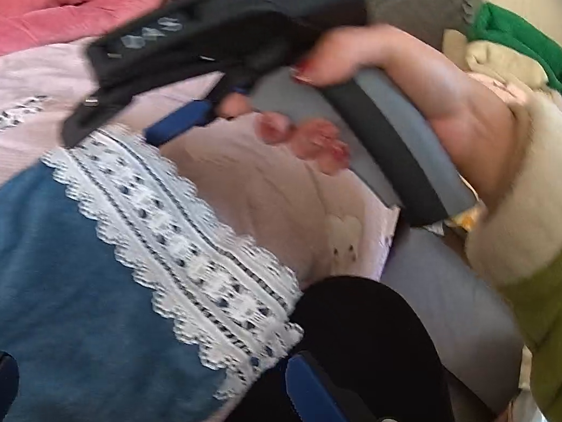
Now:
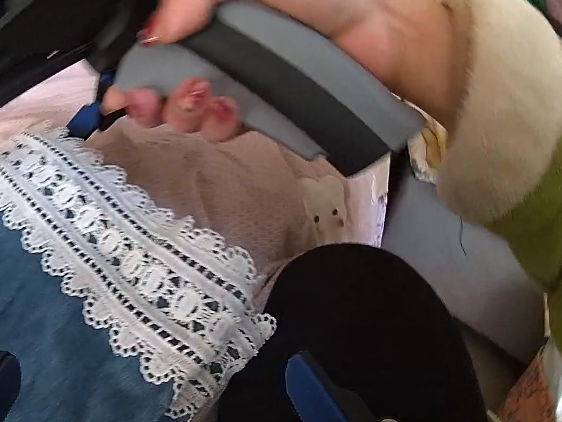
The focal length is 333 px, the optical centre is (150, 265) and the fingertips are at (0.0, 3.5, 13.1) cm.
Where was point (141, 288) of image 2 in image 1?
[206, 289]
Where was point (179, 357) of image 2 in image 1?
[233, 349]
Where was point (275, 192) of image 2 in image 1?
[307, 225]
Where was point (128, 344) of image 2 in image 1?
[191, 333]
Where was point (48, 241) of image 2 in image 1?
[123, 235]
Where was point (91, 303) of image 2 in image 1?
[161, 295]
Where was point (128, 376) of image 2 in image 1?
[187, 360]
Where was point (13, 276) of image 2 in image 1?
[88, 261]
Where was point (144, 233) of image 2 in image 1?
[208, 243]
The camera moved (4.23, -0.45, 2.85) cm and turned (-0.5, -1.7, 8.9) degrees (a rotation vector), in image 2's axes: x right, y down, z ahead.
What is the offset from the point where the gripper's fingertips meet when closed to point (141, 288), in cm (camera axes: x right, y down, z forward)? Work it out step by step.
In image 1: (206, 289)
Lens distortion: small
With the camera's turn undone = (206, 289) rotated by (0.5, 1.7, -8.9) degrees = (219, 276)
Shift in x = 219 - 141 = 78 px
Pixels from centre = 219 - 150 = 69 px
Depth = (focal length * move right - pixels from centre * move ahead) / shift = (333 * 4.23 - 69 * 2.85) / 78 = (1408.59 - 196.65) / 78 = 1211.94 / 78 = 15.5 cm
Right of the camera = (x - centre x) * depth / focal length = (141 - 150) * 15.5 / 333 = -0.4 cm
Down from the camera = (y - centre y) * depth / focal length = (288 - 265) * 15.5 / 333 = 1.1 cm
From the fingertips = (right, down, depth) - fingertips = (-0.4, 1.1, 15.5) - (0.0, 3.5, 13.1) = (-0.4, -2.4, 2.4) cm
Would closing now pinch that exact spot? no
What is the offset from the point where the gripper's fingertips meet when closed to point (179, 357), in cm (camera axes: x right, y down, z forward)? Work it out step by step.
In image 1: (233, 349)
Lens distortion: small
With the camera's turn undone = (233, 349) rotated by (0.5, 1.7, -8.9) degrees = (255, 332)
Shift in x = 255 - 179 = 76 px
Pixels from centre = 255 - 150 = 105 px
Depth = (focal length * move right - pixels from centre * move ahead) / shift = (333 * 4.23 - 105 * 2.85) / 76 = (1408.59 - 299.25) / 76 = 1109.34 / 76 = 14.6 cm
Right of the camera ~ 1.3 cm
Down from the camera ~ 4.2 cm
From the fingertips = (right, down, depth) - fingertips = (1.3, 4.2, 14.6) - (0.0, 3.5, 13.1) = (1.3, 0.7, 1.5) cm
Would closing now pinch that exact spot? maybe
